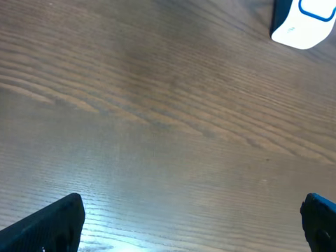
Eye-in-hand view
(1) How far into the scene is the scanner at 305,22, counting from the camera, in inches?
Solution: 13.6
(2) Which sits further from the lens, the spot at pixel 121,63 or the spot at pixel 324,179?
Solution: spot at pixel 324,179
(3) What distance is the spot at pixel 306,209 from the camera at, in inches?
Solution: 3.3
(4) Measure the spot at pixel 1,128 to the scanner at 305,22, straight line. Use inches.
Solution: 18.6
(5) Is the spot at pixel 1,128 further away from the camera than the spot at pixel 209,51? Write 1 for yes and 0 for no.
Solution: 0
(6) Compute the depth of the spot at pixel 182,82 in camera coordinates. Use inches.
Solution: 14.4
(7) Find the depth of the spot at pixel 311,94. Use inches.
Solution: 16.2
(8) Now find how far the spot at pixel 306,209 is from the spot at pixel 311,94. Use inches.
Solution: 16.0
